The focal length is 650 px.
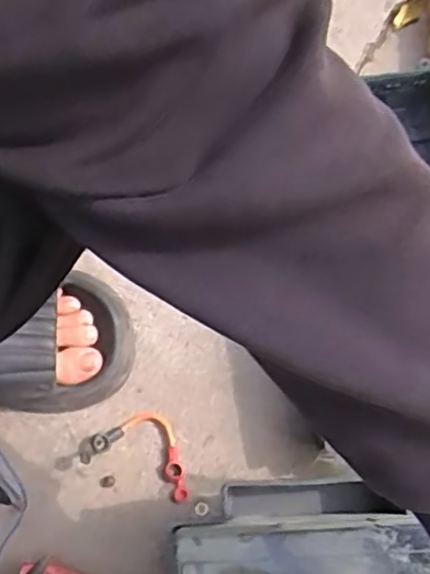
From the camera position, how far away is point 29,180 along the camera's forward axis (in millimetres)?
182

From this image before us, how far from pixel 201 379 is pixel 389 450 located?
36.7 cm

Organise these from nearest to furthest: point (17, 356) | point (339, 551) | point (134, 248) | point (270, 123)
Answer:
point (270, 123) < point (134, 248) < point (339, 551) < point (17, 356)

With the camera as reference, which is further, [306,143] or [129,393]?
[129,393]

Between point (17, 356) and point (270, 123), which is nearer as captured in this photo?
point (270, 123)

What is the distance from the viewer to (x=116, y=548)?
533 mm

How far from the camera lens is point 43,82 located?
0.157 m

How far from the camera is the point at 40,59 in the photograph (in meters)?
0.153

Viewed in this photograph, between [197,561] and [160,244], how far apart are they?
248mm

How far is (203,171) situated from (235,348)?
0.422 m

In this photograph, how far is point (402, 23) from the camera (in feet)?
2.259

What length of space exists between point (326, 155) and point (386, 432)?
94 millimetres

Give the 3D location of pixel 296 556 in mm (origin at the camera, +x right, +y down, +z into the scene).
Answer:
(46, 153, 365)

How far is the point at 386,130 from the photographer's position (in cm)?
19.2

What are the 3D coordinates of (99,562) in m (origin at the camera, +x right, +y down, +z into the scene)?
(-0.095, 0.226, 0.530)

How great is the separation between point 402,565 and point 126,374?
282mm

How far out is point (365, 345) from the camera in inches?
7.74

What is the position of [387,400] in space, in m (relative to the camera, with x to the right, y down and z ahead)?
(0.052, 0.034, 0.195)

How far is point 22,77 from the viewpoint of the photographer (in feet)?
0.511

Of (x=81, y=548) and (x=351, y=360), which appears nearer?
(x=351, y=360)

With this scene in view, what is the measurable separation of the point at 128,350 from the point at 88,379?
4.2cm

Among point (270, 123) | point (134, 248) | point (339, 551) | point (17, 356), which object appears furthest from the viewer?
point (17, 356)

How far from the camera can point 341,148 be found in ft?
0.601
